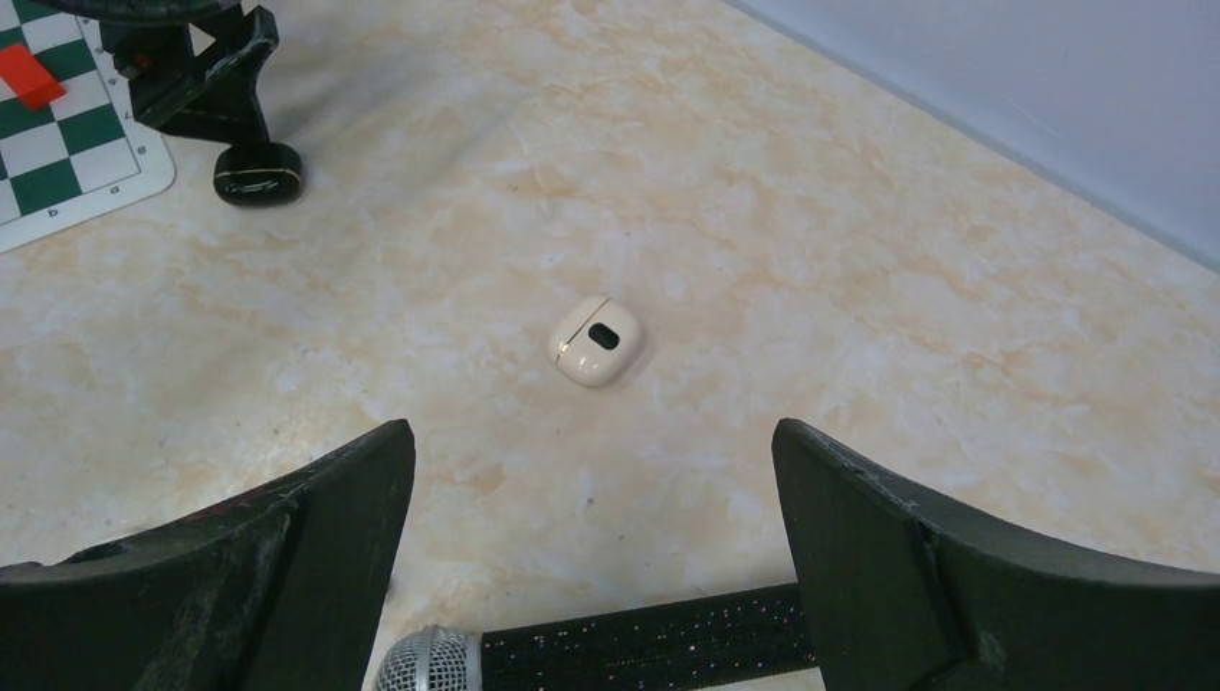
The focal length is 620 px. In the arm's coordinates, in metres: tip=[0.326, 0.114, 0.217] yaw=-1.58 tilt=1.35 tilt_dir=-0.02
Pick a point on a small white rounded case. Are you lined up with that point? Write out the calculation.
Small white rounded case: pixel (599, 331)
Going straight down, the gripper lands at: (572, 568)
Error right in the picture ≈ 0.011 m
Error up in the picture ≈ 0.127 m
Picture right, in the arm's axes = (cos(yaw), sin(yaw)) = (cos(-1.58), sin(-1.58)) = (-0.009, -1.000)
Picture up, in the arm's axes = (-sin(yaw), cos(yaw)) = (1.000, -0.009)
Move = error right * picture right + error up * picture up = 0.011 * (-0.009, -1.000) + 0.127 * (1.000, -0.009) = (0.127, -0.012) m
Target = tip + move = (0.326, 0.114) + (0.127, -0.012) = (0.453, 0.102) m
Length of the move = sqrt(0.127^2 + (-0.012)^2) = 0.128 m
Lined up (within 0.02 m)? 0.128 >= 0.02, so no
